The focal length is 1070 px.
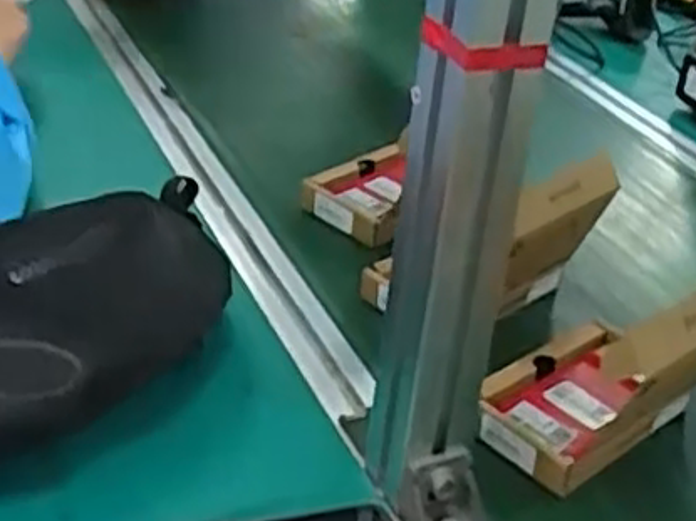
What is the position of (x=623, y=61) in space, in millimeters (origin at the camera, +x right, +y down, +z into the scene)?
(350, -254, 1351)

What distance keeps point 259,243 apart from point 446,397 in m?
0.25

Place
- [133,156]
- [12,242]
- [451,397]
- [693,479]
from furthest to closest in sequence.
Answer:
[133,156] → [693,479] → [12,242] → [451,397]

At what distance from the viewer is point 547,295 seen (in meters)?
0.79

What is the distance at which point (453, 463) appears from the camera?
0.56m

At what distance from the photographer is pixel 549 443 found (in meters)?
0.62

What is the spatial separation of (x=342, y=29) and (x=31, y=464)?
80.8cm

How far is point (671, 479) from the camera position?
709 millimetres

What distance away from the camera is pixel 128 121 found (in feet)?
3.05

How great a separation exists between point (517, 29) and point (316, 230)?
394 millimetres

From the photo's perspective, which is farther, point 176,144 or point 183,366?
point 176,144

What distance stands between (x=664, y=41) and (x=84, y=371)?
100.6 cm

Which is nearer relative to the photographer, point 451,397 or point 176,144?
point 451,397

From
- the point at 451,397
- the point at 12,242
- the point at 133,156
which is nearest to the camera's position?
the point at 451,397

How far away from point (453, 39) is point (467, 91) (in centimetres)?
2.3

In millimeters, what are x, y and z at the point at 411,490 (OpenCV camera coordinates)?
(32, 116, 549)

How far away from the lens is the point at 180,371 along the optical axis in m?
0.60

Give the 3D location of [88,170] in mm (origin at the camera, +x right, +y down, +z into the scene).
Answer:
(-237, -83, 977)

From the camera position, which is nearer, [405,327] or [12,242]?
[405,327]

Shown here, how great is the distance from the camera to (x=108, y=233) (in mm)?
652

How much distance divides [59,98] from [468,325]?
53.1 cm

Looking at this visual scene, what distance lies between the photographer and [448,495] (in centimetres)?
56.2

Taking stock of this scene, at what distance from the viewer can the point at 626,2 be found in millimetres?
1366
